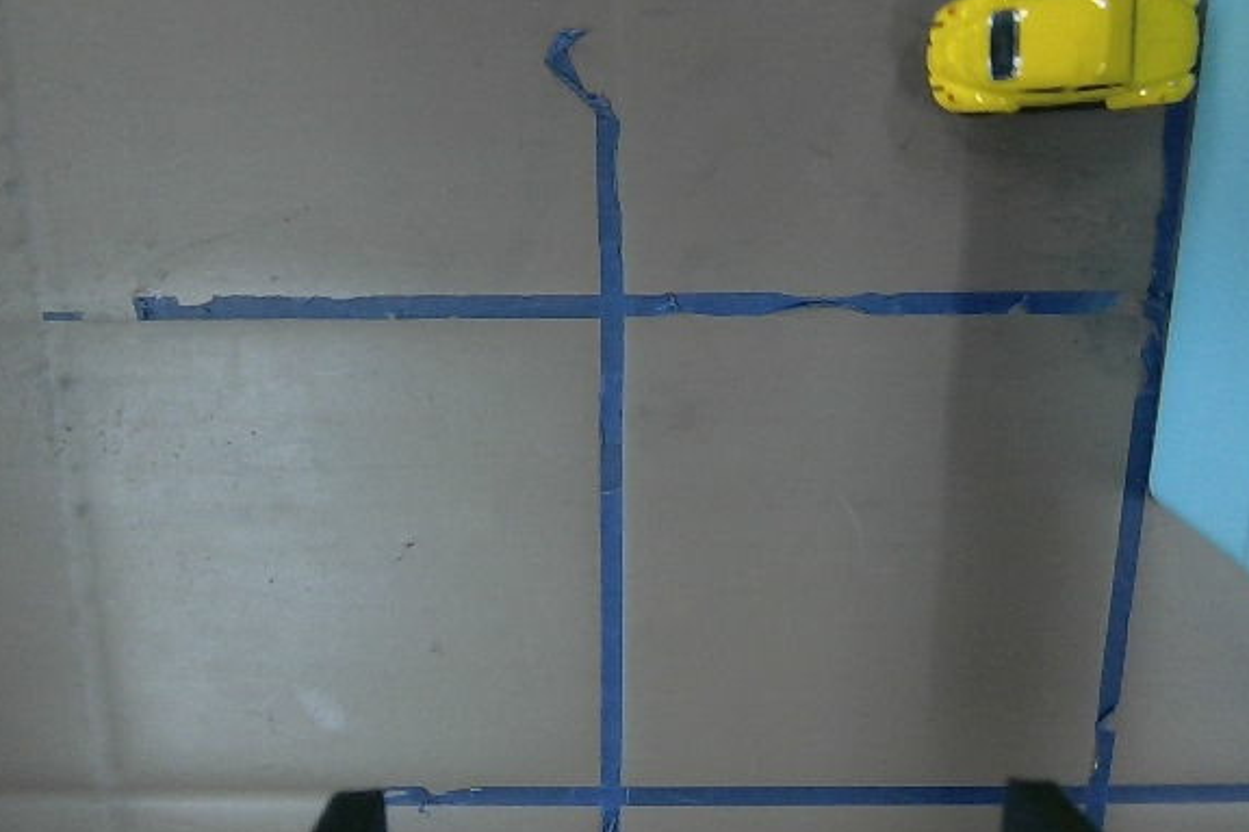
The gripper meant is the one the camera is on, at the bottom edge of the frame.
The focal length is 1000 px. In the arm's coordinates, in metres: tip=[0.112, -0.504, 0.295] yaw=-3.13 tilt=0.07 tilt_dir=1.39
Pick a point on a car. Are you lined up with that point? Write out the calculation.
Car: pixel (1007, 48)
Where the gripper would land: (651, 464)
Error right in the image ≈ 0.138 m
Error up in the image ≈ 0.168 m
Image right, in the arm's axes = (cos(yaw), sin(yaw)) = (cos(-3.13), sin(-3.13)) = (-1.000, -0.012)
Image up, in the arm's axes = (-sin(yaw), cos(yaw)) = (0.012, -1.000)
Move = error right × image right + error up × image up = 0.138 × (-1.000, -0.012) + 0.168 × (0.012, -1.000) = (-0.136, -0.170) m
Goal = tip + move = (0.112, -0.504) + (-0.136, -0.170) = (-0.024, -0.674) m
Distance to move = √((-0.136)² + (-0.170)²) = 0.218 m
Lined up (within 0.02 m)? 0.218 ≥ 0.02, so no
